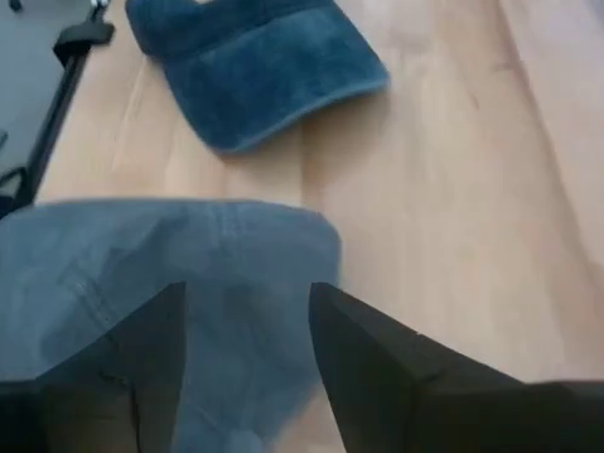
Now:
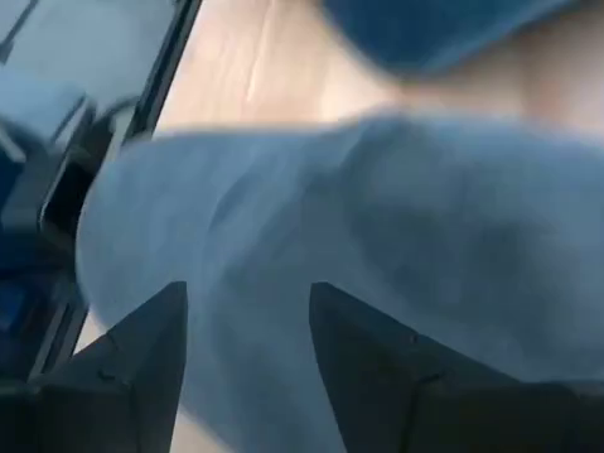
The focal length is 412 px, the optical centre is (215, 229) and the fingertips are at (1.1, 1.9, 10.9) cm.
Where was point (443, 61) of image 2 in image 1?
[252, 141]
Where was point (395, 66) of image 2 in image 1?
[219, 145]
